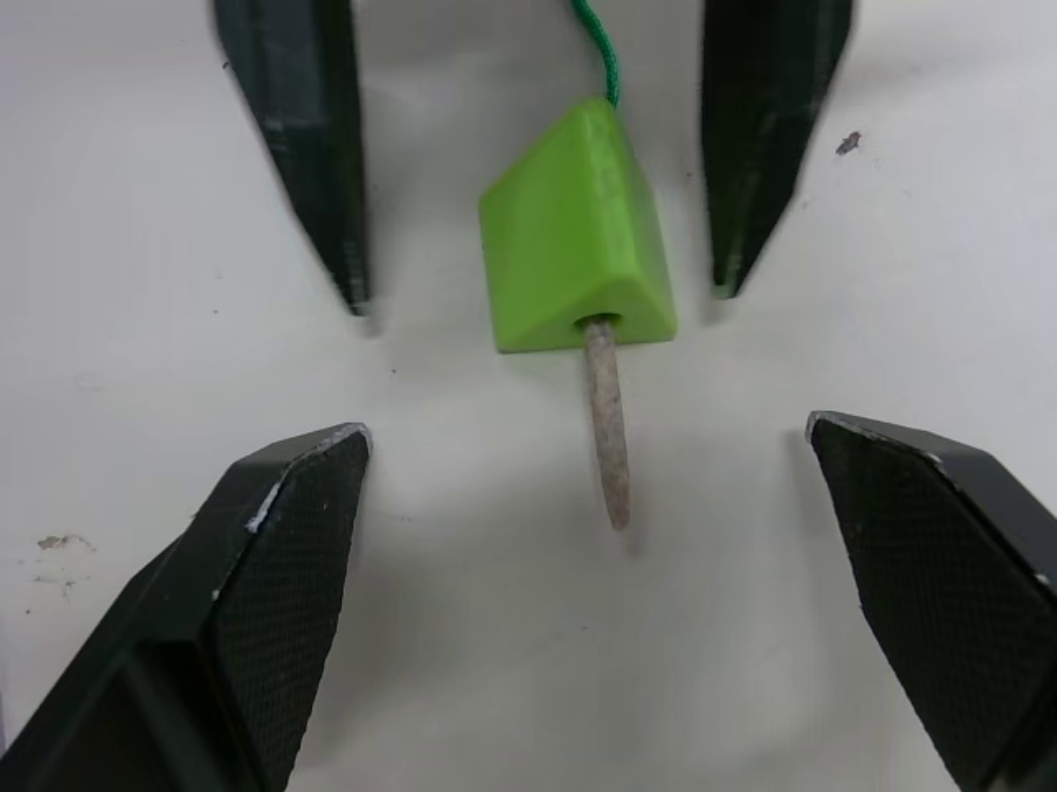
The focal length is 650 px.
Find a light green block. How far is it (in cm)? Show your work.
Position in the image: (570, 230)
Edge pixels: (560, 121), (584, 318)
Apparent size = √((584 − 560)² + (318 − 121)²) = 198 px
Physical size ≈ 2.9 cm
Depth = focal length × physical size / apparent size = 650 × 2.9 / 198 = 9.5 cm
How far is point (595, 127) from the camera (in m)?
0.091
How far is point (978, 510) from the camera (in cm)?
6.5
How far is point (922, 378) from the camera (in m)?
0.113
